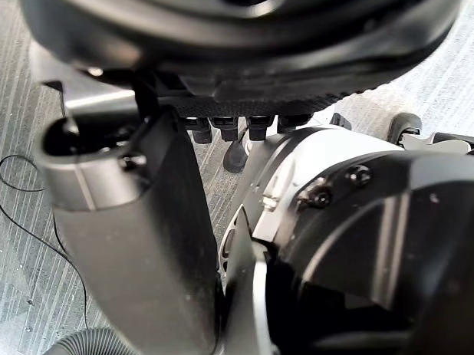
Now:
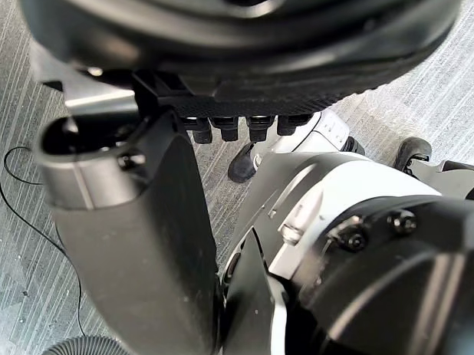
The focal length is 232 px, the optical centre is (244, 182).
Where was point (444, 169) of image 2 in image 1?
[434, 141]
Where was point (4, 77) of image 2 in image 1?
out of view
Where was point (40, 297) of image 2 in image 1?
[45, 304]
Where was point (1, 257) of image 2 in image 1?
[3, 267]
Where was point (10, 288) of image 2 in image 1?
[14, 298]
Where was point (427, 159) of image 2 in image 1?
[418, 133]
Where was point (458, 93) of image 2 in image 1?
[443, 66]
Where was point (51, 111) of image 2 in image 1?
[40, 116]
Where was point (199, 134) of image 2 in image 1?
on the gripper
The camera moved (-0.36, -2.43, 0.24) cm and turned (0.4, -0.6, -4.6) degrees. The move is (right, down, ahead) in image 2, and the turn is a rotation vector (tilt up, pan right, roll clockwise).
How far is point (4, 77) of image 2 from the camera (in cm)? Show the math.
In image 1: out of view, so can't triangulate
Estimated depth: about 61.6 cm
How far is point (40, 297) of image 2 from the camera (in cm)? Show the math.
In image 1: (45, 304)
Lens distortion: small
Without the rotation = (45, 304) rotated by (-0.4, 0.6, 4.6) degrees = (39, 289)
Disparity in y = 289 - 297 = -8 px, too small to triangulate
Estimated depth: about 77.1 cm
